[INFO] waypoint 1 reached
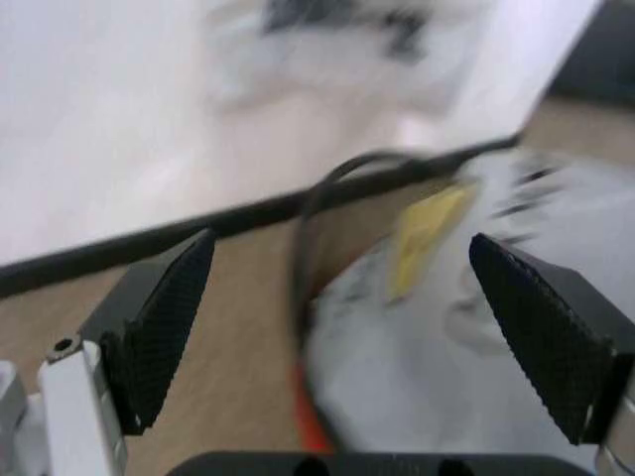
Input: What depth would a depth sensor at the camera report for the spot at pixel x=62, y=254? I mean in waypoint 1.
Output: That's 45.4cm.
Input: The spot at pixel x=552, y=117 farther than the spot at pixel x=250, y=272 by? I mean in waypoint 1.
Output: 31.4cm.
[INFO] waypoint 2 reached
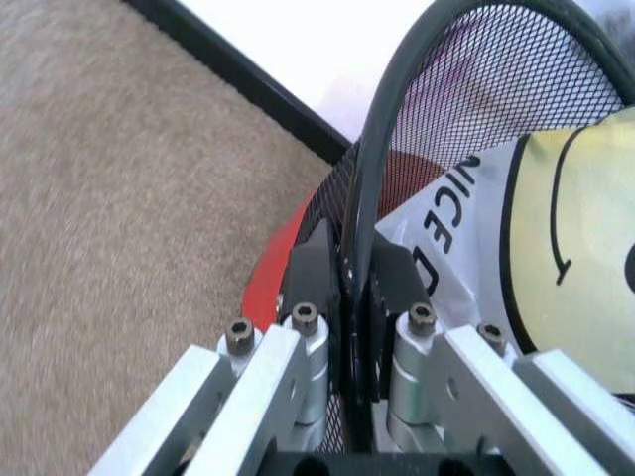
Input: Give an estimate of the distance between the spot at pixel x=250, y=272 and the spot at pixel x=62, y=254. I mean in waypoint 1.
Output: It's about 26.7cm.
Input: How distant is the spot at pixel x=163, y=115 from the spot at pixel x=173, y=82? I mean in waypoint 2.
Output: It comes to 3.8cm.
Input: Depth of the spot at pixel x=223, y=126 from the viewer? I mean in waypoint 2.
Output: Approximately 42.6cm.
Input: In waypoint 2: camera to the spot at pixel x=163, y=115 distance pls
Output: The camera is 40.0cm from the spot at pixel x=163, y=115.
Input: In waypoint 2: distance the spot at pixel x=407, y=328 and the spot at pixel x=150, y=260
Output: Straight line: 34.3cm.
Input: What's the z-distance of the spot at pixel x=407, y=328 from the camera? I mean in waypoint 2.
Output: The spot at pixel x=407, y=328 sits about 8.8cm away.
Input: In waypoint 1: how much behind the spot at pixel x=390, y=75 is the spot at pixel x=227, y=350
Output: About 7.9cm further away.
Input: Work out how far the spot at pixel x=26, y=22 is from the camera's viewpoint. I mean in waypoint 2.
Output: Approximately 36.0cm.
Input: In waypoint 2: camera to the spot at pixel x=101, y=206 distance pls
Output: 35.0cm or so.
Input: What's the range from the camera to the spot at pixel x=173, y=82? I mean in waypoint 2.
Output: 41.2cm.
